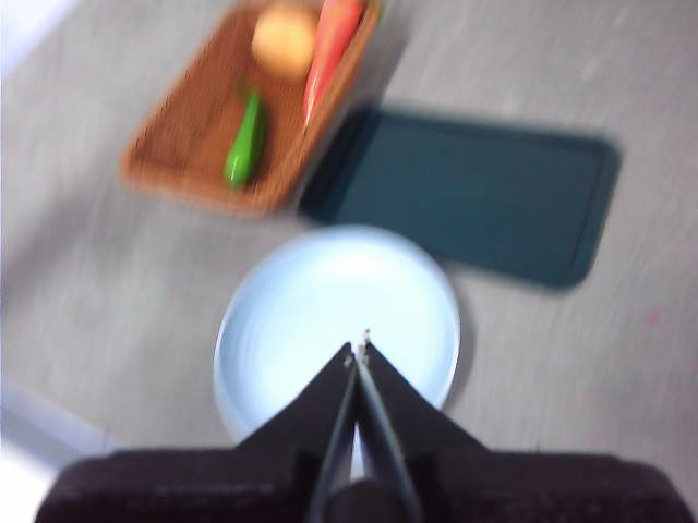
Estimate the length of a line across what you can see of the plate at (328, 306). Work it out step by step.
Physical size ≈ 20.6 cm
Edge pixels: (216, 344), (458, 306)
Size in pixels = √((458 - 216)² + (344 - 306)²) = 245 px
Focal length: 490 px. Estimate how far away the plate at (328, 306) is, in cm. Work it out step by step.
Depth = focal length × physical size / size in pixels = 490 × 20.6 / 245 = 41.2 cm
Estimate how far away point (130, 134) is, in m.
0.61
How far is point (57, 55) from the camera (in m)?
0.76
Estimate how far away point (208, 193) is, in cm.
44.4
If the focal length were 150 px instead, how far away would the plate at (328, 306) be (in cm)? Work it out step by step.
Depth = focal length × physical size / size in pixels = 150 × 20.6 / 245 = 12.6 cm
